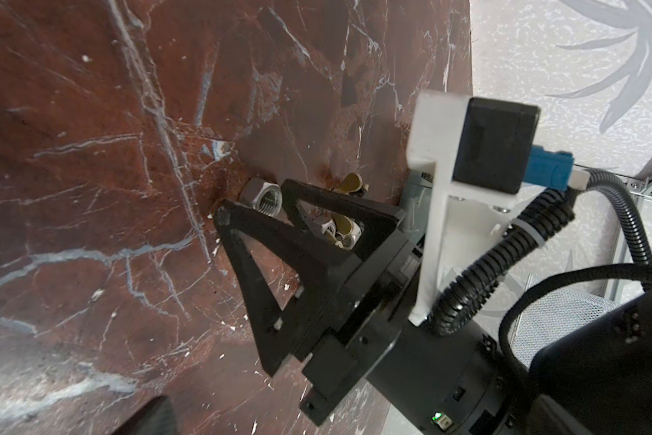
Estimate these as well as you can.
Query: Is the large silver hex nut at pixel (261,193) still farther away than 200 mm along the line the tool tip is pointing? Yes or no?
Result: no
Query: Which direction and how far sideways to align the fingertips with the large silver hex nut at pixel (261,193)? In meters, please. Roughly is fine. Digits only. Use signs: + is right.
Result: -0.05
